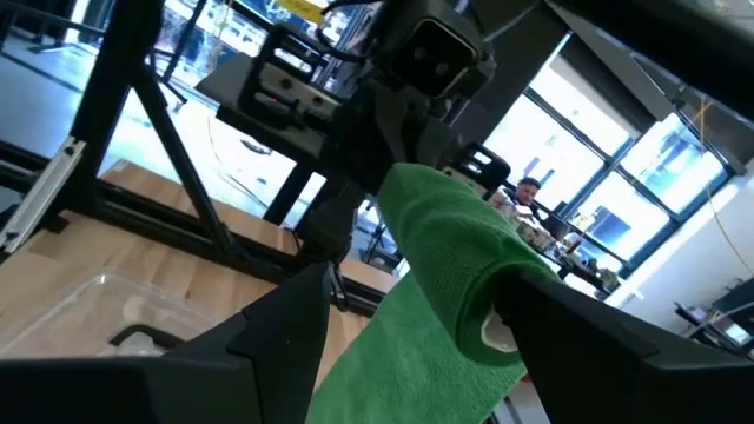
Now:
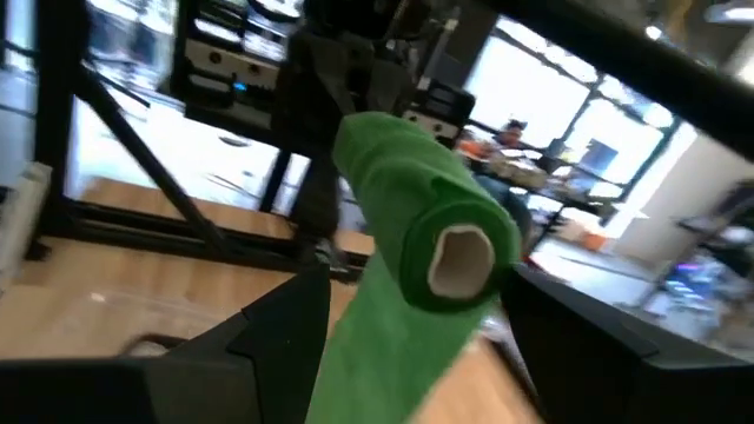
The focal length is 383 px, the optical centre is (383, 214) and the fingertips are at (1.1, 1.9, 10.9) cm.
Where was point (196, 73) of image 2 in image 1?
[262, 91]
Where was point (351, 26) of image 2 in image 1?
[414, 82]
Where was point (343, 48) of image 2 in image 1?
[404, 101]
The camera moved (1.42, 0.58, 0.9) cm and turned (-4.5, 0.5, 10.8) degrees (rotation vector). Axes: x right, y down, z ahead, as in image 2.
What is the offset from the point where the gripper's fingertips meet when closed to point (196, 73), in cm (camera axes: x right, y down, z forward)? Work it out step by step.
In image 1: (262, 91)
Lens distortion: small
Without the rotation = (262, 91) rotated by (4.5, -0.5, -10.8) degrees = (231, 83)
Disparity in x = 231 − 196 = 35 px
Pixels from centre = 231 − 383 = -152 px
Depth = (focal length × move right − pixels from centre × move ahead) / disparity = (383 × 1.42 − (-152) × 0.9) / 35 = (543.86 − (-136.8)) / 35 = 680.66 / 35 = 19.4 cm
Right of the camera = (x − centre x) × depth / focal length = (196 − 383) × 19.4 / 383 = -9.5 cm
Down from the camera = (y − centre y) × depth / focal length = (73 − 214) × 19.4 / 383 = -7.1 cm
From the fingertips = (right, down, depth) − fingertips = (-9.5, -7.1, 19.4) − (1.1, 1.9, 10.9) = (-10.6, -9.0, 8.5) cm
Would the fingertips close on that exact spot? no
